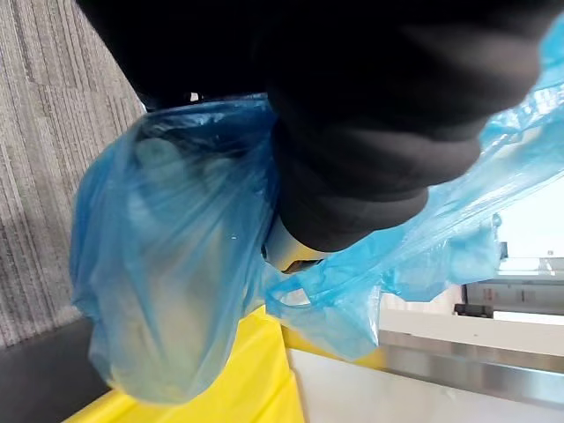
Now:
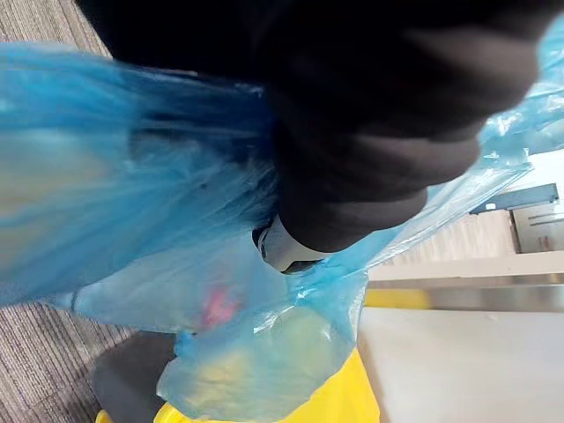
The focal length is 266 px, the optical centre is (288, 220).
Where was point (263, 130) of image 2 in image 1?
moved
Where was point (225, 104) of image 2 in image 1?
moved
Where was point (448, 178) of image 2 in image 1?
on the gripper
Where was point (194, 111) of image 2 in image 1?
moved
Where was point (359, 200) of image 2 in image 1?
on the gripper
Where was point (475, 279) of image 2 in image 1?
[436, 342]
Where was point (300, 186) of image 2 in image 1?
on the gripper
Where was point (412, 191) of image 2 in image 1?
on the gripper
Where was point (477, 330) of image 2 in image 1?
[430, 407]
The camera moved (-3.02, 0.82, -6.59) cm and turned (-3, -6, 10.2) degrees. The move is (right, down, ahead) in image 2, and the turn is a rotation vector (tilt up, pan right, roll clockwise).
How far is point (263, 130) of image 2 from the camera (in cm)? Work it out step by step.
In image 1: it moved, so can't triangulate
Estimated depth ≈ 8.2 cm
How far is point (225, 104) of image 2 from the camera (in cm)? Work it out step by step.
In image 1: it moved, so can't triangulate
Estimated depth ≈ 7.4 cm
